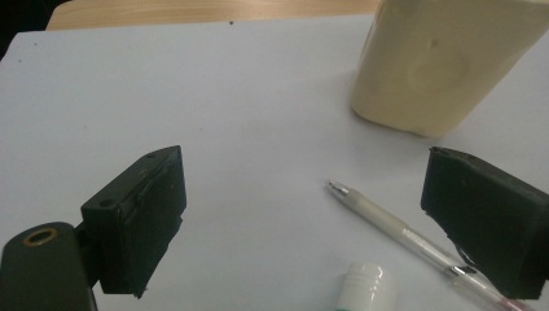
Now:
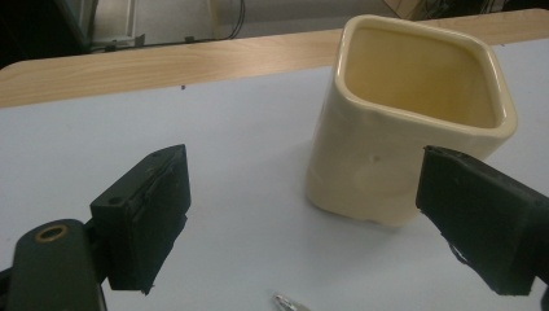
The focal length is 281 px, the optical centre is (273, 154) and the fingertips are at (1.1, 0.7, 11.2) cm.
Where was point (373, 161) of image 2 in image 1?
[430, 46]
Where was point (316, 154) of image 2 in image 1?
[368, 58]
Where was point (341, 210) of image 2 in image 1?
[387, 119]
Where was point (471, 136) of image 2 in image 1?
[530, 4]
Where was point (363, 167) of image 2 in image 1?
[418, 57]
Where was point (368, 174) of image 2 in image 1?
[423, 64]
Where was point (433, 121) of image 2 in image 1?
out of view
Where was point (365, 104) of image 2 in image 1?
out of view
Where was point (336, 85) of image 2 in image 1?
out of view
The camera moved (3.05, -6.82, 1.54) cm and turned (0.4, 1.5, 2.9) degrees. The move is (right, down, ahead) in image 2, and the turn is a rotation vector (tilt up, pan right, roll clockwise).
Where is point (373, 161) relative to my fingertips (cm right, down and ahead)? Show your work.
In image 1: (430, 46)
Lens distortion: small
Corrected for the turn = (430, 46) rotated by (-0.4, -1.5, -2.9) degrees = (415, 42)
Shift in y = 42 - 161 = -119 px
Pixels from centre = 42 - 154 = -112 px
Depth = (focal length * move down - pixels from centre * move ahead) / shift = (281 * (-6.82) - (-112) * 1.54) / (-119) = (-1916.42 - (-172.48)) / (-119) = -1743.94 / (-119) = 14.7 cm
Right of the camera = (x - centre x) * depth / focal length = (373 - 273) * 14.7 / 281 = 5.2 cm
Down from the camera = (y - centre y) * depth / focal length = (161 - 154) * 14.7 / 281 = 0.4 cm
From the fingertips = (right, down, depth) - fingertips = (5.2, 0.4, 14.7) - (1.1, 0.7, 11.2) = (4.1, -0.3, 3.5) cm
Would the fingertips close on that exact spot? no
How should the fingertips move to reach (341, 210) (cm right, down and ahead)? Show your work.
In image 1: (387, 119)
Lens distortion: small
Corrected for the turn = (387, 119) rotated by (-0.4, -1.5, -2.9) degrees = (377, 116)
Shift in y = 116 - 210 = -94 px
Pixels from centre = 116 - 154 = -38 px
Depth = (focal length * move down - pixels from centre * move ahead) / shift = (281 * (-6.82) - (-38) * 1.54) / (-94) = (-1916.42 - (-58.52)) / (-94) = -1857.9 / (-94) = 19.8 cm
Right of the camera = (x - centre x) * depth / focal length = (341 - 273) * 19.8 / 281 = 4.8 cm
Down from the camera = (y - centre y) * depth / focal length = (210 - 154) * 19.8 / 281 = 3.9 cm
From the fingertips = (right, down, depth) - fingertips = (4.8, 3.9, 19.8) - (1.1, 0.7, 11.2) = (3.7, 3.2, 8.6) cm
Would the fingertips close on that exact spot? no
